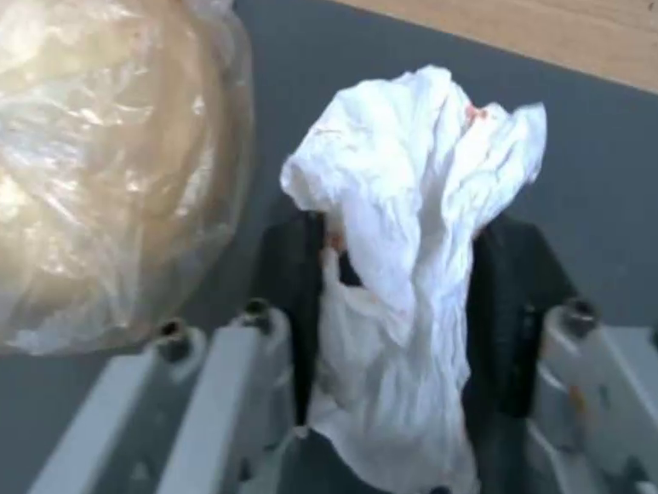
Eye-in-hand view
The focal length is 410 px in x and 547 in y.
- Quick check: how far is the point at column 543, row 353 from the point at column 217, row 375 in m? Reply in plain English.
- Straight line: 0.064 m.
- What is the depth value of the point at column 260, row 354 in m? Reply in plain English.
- The point at column 260, row 354 sits about 0.078 m away.
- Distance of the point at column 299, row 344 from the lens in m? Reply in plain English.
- It's 0.090 m away.
